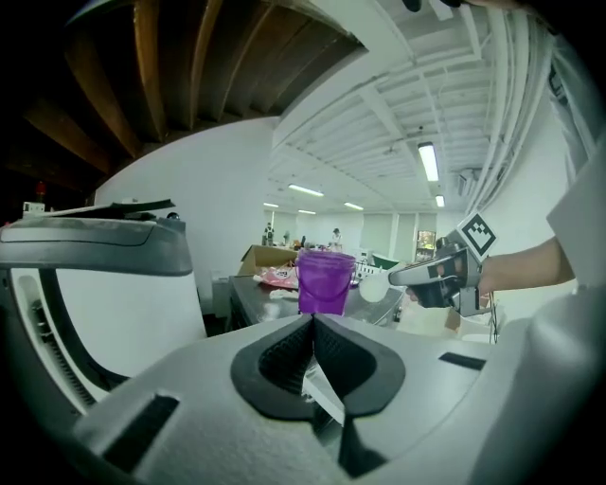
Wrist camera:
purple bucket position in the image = (325,280)
